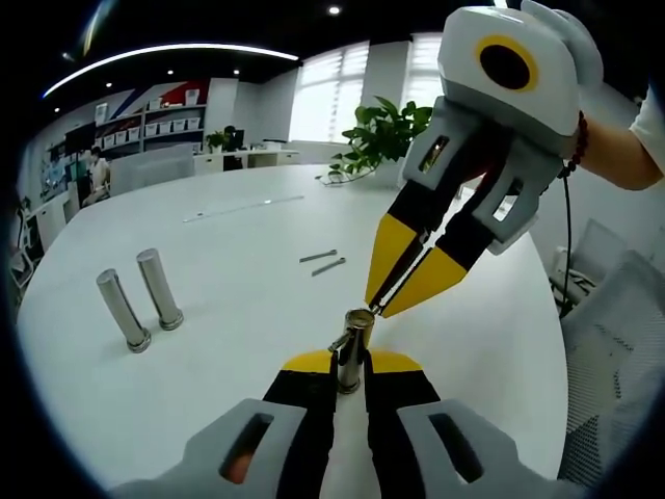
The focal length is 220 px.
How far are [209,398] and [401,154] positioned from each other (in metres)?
0.802

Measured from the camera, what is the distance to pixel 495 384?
122mm

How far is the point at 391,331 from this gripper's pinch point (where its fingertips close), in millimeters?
67

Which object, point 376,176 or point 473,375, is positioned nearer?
point 473,375

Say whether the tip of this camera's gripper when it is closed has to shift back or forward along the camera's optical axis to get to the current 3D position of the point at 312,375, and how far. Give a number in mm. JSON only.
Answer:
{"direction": "back", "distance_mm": 38}

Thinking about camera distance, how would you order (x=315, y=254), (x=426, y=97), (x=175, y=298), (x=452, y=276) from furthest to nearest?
(x=426, y=97), (x=315, y=254), (x=175, y=298), (x=452, y=276)

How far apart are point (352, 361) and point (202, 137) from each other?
5.313 m

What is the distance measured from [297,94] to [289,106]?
32.0 centimetres

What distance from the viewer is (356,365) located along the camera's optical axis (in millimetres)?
109

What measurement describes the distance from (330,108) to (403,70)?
4.588 ft

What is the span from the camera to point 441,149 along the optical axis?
101 mm

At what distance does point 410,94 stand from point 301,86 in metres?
2.378

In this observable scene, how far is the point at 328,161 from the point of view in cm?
323.2

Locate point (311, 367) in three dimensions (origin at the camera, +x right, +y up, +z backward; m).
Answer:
(-0.015, -0.048, -0.082)

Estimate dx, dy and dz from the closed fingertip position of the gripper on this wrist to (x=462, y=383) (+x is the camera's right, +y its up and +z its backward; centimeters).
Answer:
(8.2, -3.8, -1.1)

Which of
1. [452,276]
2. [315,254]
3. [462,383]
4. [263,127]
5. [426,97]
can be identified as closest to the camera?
[452,276]

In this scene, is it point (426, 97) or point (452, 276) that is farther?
point (426, 97)

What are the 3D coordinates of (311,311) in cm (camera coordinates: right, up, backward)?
(-3.2, -5.0, -18.4)

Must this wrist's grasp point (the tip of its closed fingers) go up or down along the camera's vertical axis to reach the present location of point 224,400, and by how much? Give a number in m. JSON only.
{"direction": "down", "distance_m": 0.031}

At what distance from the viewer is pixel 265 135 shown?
424.0cm

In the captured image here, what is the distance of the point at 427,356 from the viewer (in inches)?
5.97

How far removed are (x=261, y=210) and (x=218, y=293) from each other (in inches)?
10.07

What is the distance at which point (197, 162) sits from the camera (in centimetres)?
201.1

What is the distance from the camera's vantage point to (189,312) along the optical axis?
151 millimetres

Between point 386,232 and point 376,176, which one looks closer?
point 386,232

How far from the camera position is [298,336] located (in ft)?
0.515

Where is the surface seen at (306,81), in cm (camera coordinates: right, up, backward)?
(-79.7, 324.6, -316.2)
